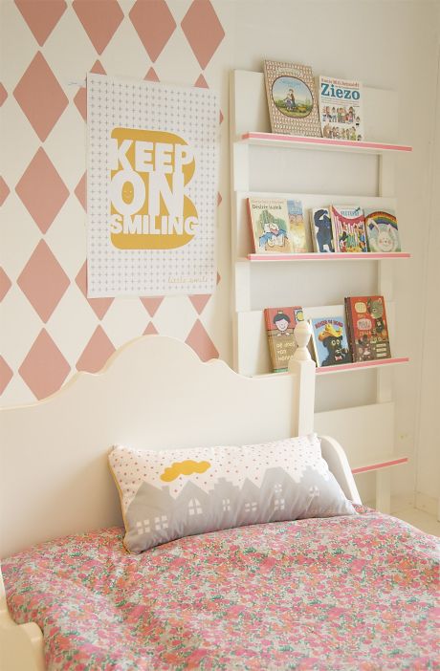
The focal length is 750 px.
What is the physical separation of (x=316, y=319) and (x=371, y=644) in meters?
1.62

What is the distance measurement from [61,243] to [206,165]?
0.61 metres

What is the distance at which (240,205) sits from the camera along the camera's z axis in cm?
269

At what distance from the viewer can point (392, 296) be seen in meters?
3.15

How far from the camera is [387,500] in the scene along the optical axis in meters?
3.21

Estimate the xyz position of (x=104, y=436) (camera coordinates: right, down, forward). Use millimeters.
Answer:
(-298, 261, 1932)

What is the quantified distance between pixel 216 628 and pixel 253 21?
2.10 m

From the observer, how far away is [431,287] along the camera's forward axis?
324cm

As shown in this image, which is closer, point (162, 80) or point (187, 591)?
point (187, 591)

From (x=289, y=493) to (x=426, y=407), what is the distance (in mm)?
1561

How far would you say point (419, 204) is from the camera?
3219 millimetres

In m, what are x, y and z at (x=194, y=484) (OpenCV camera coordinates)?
(-0.06, 0.37, 1.87)

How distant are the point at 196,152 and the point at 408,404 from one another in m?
1.50

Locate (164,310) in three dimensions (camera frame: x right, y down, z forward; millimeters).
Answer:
(-196, -89, 2617)

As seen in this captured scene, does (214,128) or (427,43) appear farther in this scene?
(427,43)

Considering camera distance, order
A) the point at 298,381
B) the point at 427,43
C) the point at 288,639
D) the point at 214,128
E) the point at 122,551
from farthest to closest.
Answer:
the point at 427,43 → the point at 214,128 → the point at 298,381 → the point at 122,551 → the point at 288,639

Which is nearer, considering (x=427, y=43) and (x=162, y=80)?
(x=162, y=80)

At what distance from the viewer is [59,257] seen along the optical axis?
2.39m

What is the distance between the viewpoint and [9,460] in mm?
1799

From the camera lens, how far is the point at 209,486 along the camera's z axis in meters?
1.88

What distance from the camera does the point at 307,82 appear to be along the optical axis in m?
2.78

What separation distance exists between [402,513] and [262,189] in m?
1.55

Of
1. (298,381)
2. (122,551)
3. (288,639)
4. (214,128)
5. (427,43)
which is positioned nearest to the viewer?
(288,639)
